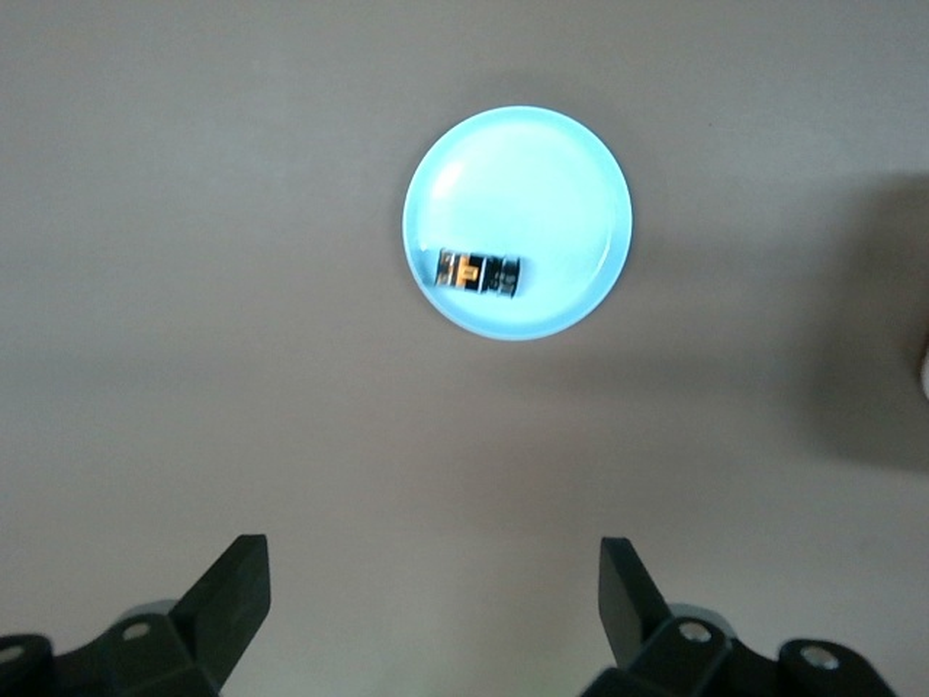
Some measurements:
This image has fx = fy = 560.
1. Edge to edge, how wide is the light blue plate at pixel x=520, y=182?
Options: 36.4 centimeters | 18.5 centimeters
18.5 centimeters
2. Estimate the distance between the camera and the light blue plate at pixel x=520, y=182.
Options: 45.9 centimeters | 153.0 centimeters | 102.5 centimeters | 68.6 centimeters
45.9 centimeters
